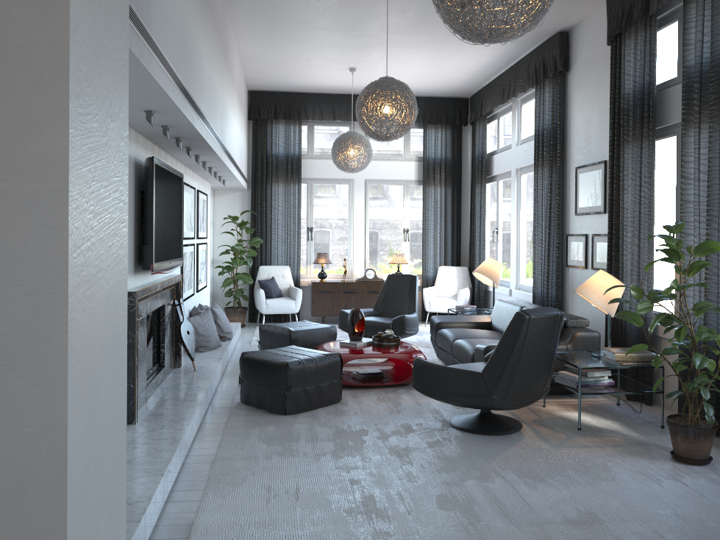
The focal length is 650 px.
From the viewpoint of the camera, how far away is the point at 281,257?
9.29 meters

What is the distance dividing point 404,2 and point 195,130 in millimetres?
2639

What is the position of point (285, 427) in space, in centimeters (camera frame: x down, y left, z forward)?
(102, 48, 428)

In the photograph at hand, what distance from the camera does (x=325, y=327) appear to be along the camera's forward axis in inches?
251

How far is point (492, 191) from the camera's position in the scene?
355 inches

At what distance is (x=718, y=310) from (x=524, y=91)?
172 inches

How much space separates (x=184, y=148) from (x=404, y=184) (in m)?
5.18

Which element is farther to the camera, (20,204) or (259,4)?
(259,4)

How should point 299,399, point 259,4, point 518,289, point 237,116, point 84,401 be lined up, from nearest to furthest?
1. point 84,401
2. point 299,399
3. point 259,4
4. point 237,116
5. point 518,289

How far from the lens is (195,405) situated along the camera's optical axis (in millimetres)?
4224

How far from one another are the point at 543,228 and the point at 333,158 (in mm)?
2652

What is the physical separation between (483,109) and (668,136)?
4.03 m

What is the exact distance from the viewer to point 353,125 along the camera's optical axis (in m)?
9.45

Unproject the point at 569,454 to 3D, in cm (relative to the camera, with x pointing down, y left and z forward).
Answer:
(105, -120, 378)

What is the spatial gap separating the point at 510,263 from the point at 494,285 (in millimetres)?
1217

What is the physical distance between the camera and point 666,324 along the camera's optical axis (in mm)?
3738

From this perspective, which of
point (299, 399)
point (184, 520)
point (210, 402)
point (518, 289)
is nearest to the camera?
point (184, 520)

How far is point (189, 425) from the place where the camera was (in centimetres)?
380

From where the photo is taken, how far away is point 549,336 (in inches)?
156

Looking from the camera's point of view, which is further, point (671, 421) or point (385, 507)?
point (671, 421)

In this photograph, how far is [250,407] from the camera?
4.75 metres

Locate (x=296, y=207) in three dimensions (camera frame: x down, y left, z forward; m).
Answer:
(-0.90, 0.91, 9.33)

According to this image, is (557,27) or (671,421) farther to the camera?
(557,27)
